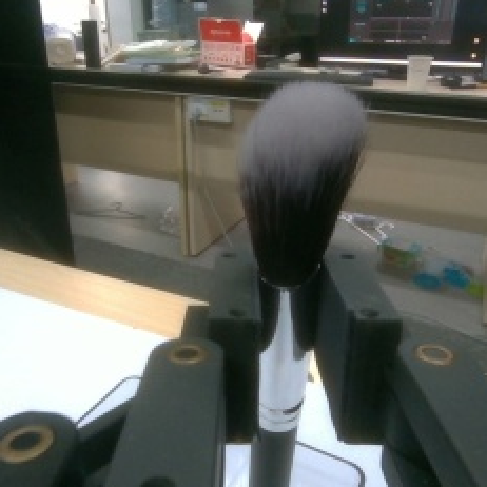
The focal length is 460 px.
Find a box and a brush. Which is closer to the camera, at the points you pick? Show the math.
Box: at (228, 36), depth ≈ 177.3 cm
Brush: at (306, 133), depth ≈ 5.9 cm
Comparison: 5.9 < 177.3
Closer: brush
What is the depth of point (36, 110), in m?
1.310
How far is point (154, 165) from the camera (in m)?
1.805
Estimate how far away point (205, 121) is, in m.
1.637
